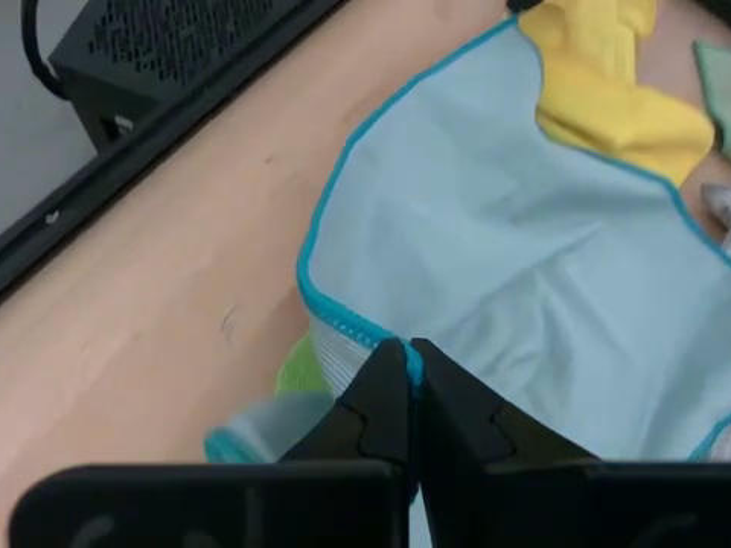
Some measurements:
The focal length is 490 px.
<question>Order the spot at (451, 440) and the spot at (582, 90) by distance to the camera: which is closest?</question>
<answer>the spot at (451, 440)</answer>
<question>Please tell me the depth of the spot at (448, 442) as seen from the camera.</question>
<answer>about 7 cm</answer>
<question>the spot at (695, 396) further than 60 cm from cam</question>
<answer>no</answer>
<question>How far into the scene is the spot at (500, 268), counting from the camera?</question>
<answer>about 32 cm</answer>
